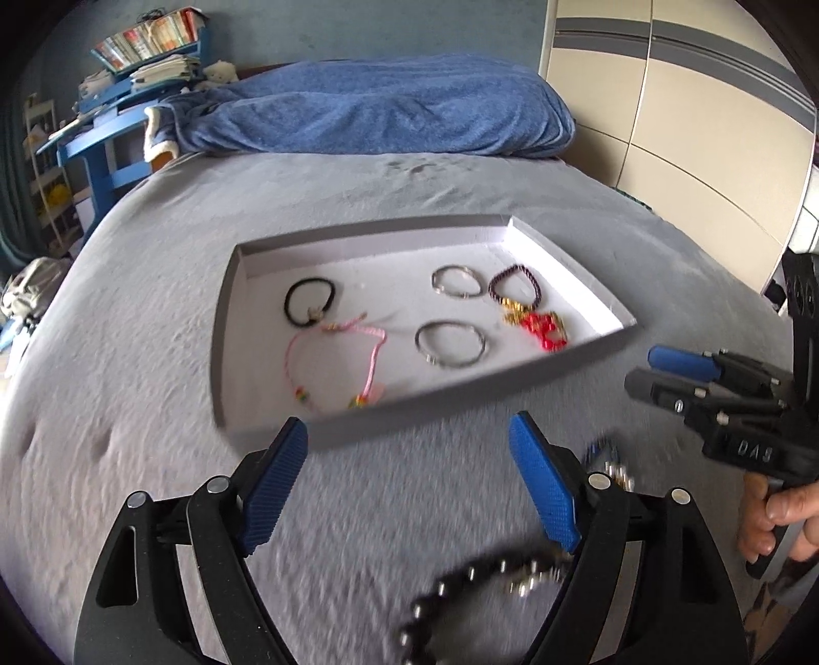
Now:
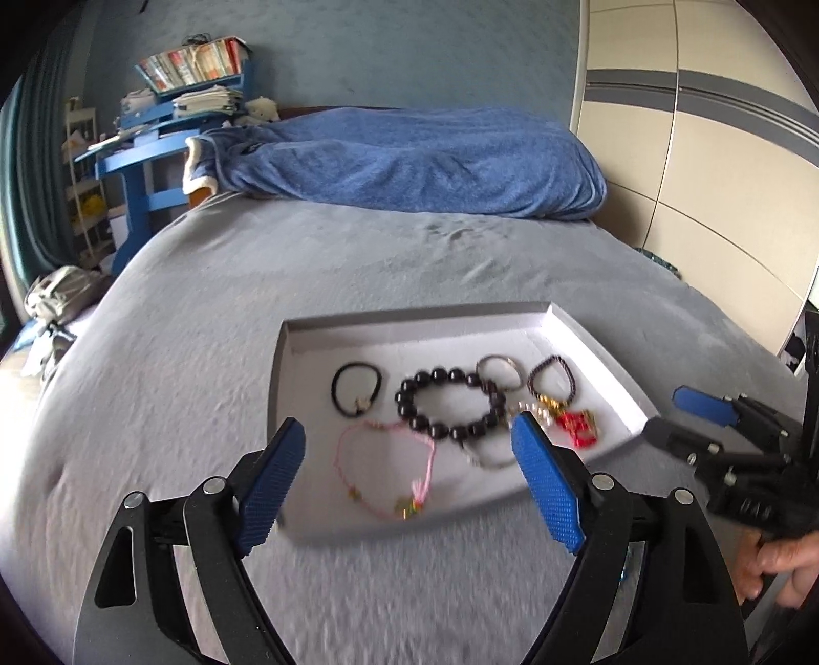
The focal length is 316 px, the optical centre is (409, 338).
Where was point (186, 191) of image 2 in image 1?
[147, 158]
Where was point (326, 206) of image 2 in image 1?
[287, 155]
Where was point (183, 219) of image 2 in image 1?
[145, 183]
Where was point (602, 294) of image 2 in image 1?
[569, 218]
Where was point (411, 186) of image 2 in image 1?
[373, 129]
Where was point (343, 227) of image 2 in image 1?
[303, 170]
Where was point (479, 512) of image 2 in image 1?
[438, 409]
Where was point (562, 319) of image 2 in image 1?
[525, 232]
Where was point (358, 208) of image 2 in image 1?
[319, 154]
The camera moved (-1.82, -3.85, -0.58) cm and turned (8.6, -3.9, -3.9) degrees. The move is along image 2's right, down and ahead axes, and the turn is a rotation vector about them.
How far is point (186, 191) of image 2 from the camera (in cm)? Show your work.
Match in image 1: (147, 158)
Lens distortion: too large to triangulate
Depth ≈ 68.1 cm
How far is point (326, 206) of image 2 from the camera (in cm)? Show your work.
Match in image 1: (287, 155)
Lens distortion: too large to triangulate
Depth ≈ 77.7 cm
